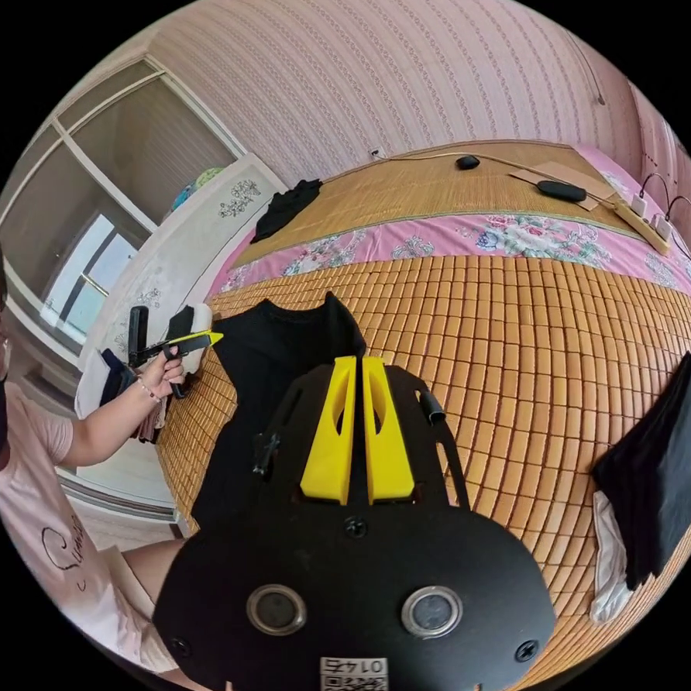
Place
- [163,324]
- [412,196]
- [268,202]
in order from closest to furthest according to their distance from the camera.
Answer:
1. [412,196]
2. [163,324]
3. [268,202]

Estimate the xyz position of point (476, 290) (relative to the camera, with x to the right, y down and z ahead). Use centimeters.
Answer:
(24.6, -10.6, 35.6)

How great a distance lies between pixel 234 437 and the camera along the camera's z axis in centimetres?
45.5

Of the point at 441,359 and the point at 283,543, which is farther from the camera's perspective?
the point at 441,359

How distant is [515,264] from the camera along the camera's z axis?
33.9 cm

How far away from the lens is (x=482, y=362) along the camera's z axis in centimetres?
29.1

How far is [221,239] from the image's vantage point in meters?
1.309

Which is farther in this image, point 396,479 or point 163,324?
point 163,324

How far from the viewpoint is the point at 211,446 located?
0.507 m

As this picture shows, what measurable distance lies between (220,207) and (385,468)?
184.2cm

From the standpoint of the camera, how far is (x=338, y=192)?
42.18 inches

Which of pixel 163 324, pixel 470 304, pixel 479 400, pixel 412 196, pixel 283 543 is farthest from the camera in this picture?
pixel 163 324

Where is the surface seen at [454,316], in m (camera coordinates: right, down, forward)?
(0.193, -0.053, 0.355)

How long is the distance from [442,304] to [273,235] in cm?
118.5

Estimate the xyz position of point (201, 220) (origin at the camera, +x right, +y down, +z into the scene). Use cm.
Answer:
(-101.0, -87.6, 118.1)

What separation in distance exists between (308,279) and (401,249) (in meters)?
0.303

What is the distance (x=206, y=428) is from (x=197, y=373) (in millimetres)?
276

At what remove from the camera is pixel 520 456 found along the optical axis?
200 millimetres

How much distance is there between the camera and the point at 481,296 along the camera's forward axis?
34.6cm

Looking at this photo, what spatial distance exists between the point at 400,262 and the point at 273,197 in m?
1.481

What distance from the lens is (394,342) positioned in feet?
1.272

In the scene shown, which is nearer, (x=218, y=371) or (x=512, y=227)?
(x=512, y=227)

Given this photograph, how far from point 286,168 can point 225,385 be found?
1.810 meters
